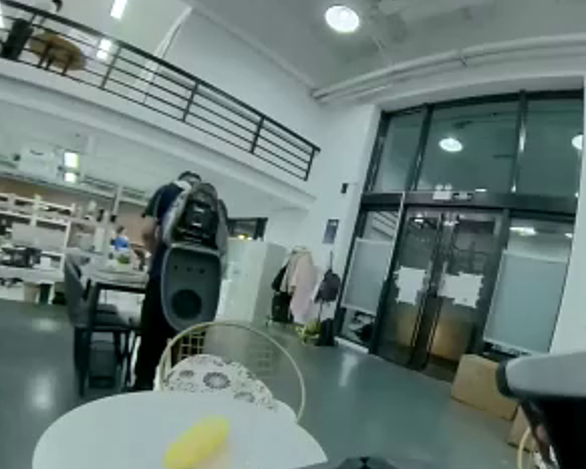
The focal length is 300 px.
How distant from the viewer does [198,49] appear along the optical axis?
16.268 ft

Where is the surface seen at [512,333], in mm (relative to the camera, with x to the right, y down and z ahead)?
(2782, 1159, 3089)

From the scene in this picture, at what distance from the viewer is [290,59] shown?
570.6 cm

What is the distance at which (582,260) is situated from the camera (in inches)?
97.66

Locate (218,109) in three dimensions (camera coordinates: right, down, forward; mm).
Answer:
(-1267, -2103, 5226)

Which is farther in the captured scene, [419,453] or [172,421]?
[419,453]

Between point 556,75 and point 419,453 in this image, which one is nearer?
point 419,453

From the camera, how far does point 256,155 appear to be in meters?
5.335

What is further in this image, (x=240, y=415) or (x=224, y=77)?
(x=224, y=77)

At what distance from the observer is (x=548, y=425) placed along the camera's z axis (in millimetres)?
135

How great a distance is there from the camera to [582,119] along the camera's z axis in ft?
10.241

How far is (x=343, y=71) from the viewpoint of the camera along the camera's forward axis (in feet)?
19.663

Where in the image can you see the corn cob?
(198, 445)

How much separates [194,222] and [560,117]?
4.872m

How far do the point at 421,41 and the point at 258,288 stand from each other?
16.982 ft

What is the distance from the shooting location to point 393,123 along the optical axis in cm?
564.4

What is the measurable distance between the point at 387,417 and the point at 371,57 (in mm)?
6019

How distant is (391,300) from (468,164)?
8.180ft
